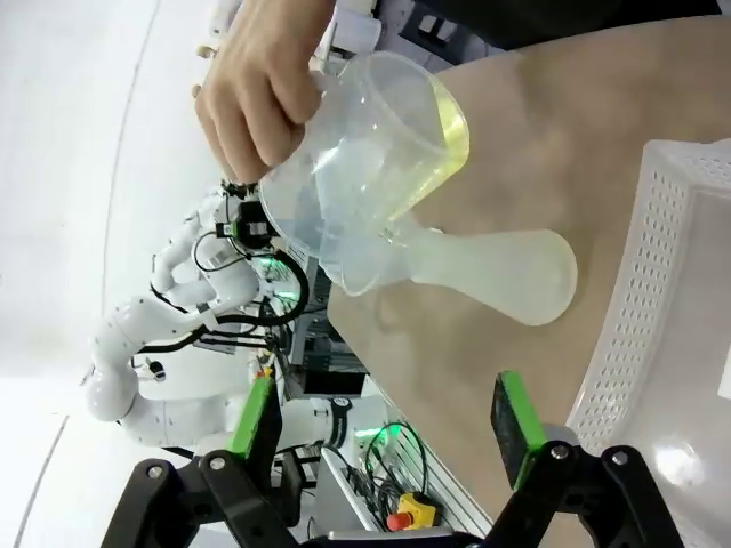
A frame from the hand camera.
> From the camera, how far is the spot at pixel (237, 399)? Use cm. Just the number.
88.9
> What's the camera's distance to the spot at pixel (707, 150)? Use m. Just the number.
0.203
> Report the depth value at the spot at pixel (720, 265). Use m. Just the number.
0.246
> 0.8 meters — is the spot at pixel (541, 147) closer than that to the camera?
yes
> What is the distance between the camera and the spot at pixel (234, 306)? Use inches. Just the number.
33.9
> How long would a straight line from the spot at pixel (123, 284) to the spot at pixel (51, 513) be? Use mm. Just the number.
2425
